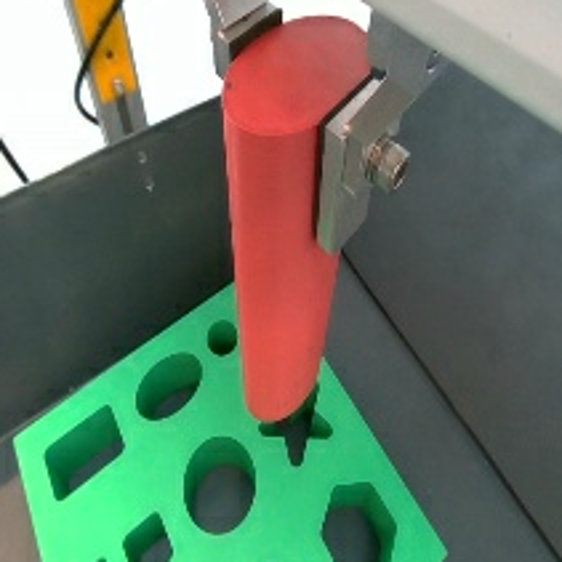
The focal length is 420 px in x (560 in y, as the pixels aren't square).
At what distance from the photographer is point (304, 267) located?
0.158 meters

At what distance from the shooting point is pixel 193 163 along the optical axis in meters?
0.365

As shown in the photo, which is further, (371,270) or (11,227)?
(371,270)

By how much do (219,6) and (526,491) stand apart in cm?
36.8

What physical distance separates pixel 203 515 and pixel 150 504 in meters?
0.058

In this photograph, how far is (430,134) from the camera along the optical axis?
1.336 feet

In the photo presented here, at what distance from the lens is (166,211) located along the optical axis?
14.54 inches

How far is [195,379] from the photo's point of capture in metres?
0.375

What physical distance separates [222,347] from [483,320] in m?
0.237

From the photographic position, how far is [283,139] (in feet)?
0.388

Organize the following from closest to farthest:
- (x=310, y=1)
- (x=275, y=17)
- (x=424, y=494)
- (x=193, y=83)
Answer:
(x=275, y=17), (x=424, y=494), (x=193, y=83), (x=310, y=1)

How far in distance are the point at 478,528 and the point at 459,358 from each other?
0.107m

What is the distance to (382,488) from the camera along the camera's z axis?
1.010ft

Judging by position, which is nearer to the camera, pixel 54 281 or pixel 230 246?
pixel 54 281

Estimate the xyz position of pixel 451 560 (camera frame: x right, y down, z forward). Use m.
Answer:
(0.135, 0.166, 0.335)

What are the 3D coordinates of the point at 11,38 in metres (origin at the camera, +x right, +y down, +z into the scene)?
(-0.374, -0.253, 0.557)

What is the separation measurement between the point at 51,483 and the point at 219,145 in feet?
0.793

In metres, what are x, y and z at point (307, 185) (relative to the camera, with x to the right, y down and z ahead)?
(0.008, -0.023, 0.132)

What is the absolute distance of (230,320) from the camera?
36.6cm

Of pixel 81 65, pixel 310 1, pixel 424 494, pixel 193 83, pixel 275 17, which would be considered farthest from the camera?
pixel 310 1

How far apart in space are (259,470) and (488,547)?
19.4cm

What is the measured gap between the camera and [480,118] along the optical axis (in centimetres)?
37.8

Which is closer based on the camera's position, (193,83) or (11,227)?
(11,227)
